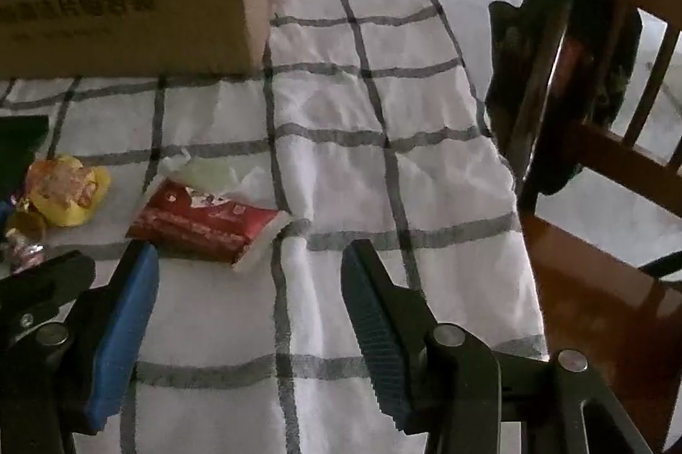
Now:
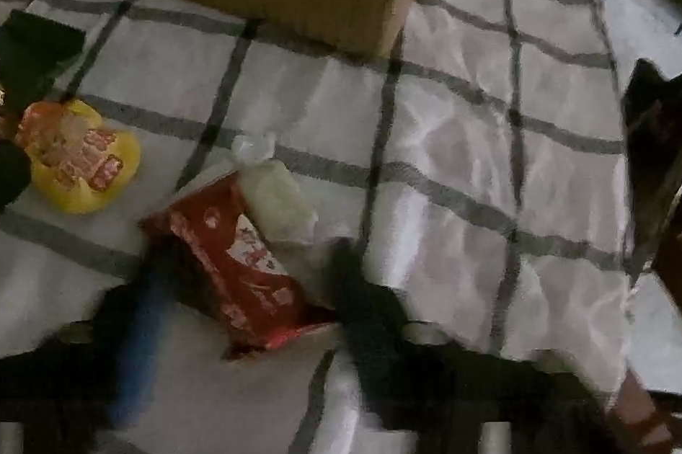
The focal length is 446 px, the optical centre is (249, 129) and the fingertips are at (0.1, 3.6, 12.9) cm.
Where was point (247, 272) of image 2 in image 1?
[209, 209]
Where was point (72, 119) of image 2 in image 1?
[60, 165]
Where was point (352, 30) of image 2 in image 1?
[229, 58]
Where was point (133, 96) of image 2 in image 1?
[94, 149]
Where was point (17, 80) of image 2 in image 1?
[8, 161]
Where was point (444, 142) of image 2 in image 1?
[315, 105]
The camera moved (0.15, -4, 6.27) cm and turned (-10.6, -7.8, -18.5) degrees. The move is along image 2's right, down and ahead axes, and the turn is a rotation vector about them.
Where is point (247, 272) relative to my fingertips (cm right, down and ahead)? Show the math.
Same point in image 1: (209, 209)
Lens distortion: small
With the camera's turn undone = (209, 209) rotated by (10.6, 7.8, 18.5) degrees = (259, 120)
Parallax in y = 120 - 272 = -152 px
Pixels from centre = 120 - 129 = -9 px
Depth = (focal length * move down - pixels from centre * move ahead) / parallax = (446 * (-4) - (-9) * 6.27) / (-152) = (-1784 - (-56.43)) / (-152) = -1727.57 / (-152) = 11.4 cm
Right of the camera = (x - centre x) * depth / focal length = (247 - 249) * 11.4 / 446 = -0.1 cm
Down from the camera = (y - centre y) * depth / focal length = (272 - 129) * 11.4 / 446 = 3.7 cm
Offset = (right, down, depth) - fingertips = (-0.1, 3.7, 11.4) - (0.1, 3.6, 12.9) = (-0.2, 0.1, -1.5) cm
Between the fingers? yes
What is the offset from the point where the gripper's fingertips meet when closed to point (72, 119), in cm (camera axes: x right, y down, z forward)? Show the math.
Same point in image 1: (60, 165)
Lens distortion: small
With the camera's turn undone = (60, 165) rotated by (10.6, 7.8, 18.5) degrees = (137, 33)
Parallax in y = 33 - 119 = -86 px
Pixels from centre = 33 - 129 = -96 px
Depth = (focal length * move down - pixels from centre * move ahead) / parallax = (446 * (-4) - (-96) * 6.27) / (-86) = (-1784 - (-601.92)) / (-86) = -1182.08 / (-86) = 13.7 cm
Right of the camera ≈ -5.8 cm
Down from the camera ≈ -0.3 cm
Offset = (right, down, depth) - fingertips = (-5.8, -0.3, 13.7) - (0.1, 3.6, 12.9) = (-5.9, -3.9, 0.8) cm
Between the fingers? no
